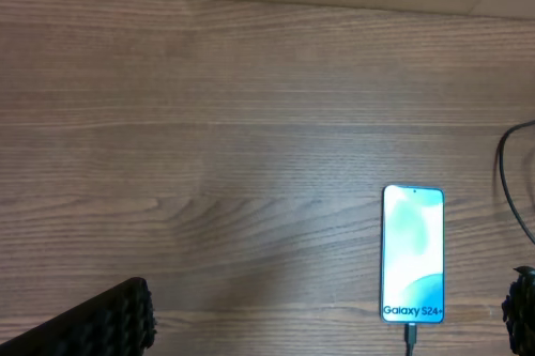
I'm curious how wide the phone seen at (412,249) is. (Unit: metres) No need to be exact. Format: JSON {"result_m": 0.07}
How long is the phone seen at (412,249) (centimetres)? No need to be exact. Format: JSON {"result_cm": 16}
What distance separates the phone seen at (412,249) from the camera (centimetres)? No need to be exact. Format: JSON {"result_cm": 41}
